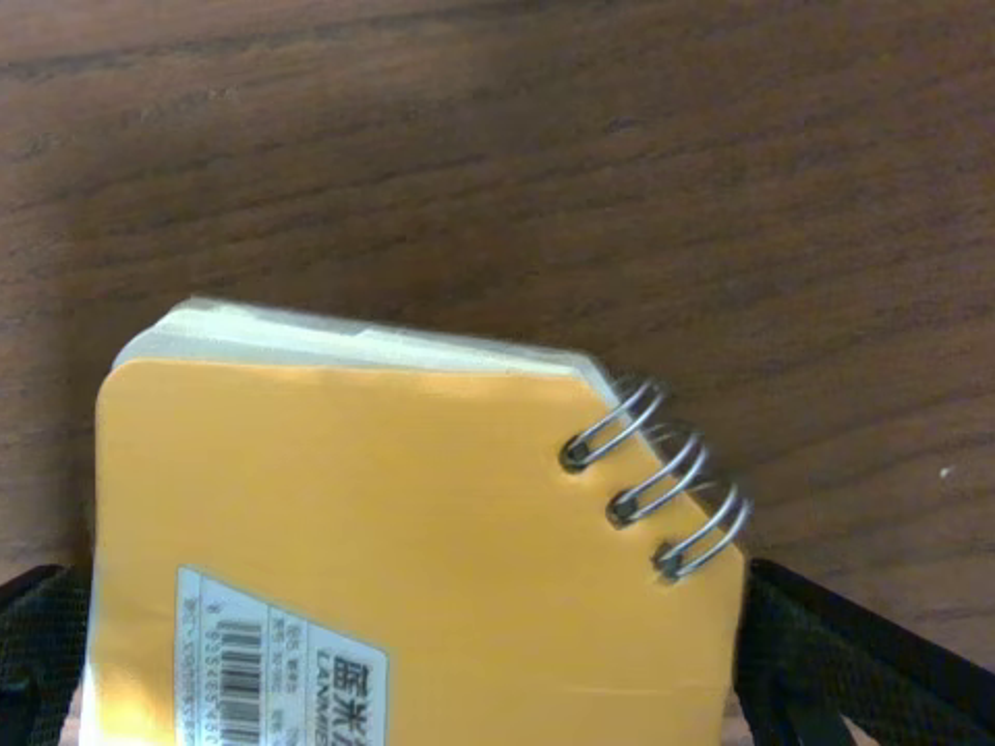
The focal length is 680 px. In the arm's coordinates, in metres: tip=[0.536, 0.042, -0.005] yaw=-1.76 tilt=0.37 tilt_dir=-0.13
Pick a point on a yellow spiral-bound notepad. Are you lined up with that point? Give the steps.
Yellow spiral-bound notepad: pixel (388, 541)
Spot straight below the gripper: (398, 616)
Error right in the picture ~ -0.001 m
Error up in the picture ~ 0.016 m
Picture right, in the arm's axes = (cos(yaw), sin(yaw)) = (cos(-1.76), sin(-1.76)) = (-0.188, -0.982)
Picture up, in the arm's axes = (-sin(yaw), cos(yaw)) = (0.982, -0.188)
Move = error right * picture right + error up * picture up = -0.001 * (-0.188, -0.982) + 0.016 * (0.982, -0.188) = (0.016, -0.002) m
Goal = tip + move = (0.536, 0.042) + (0.016, -0.002) = (0.552, 0.040) m
Distance to move = sqrt(0.016**2 + (-0.002)**2) = 0.016 m
Lined up (within 0.02 m)? 0.016 < 0.02, so yes
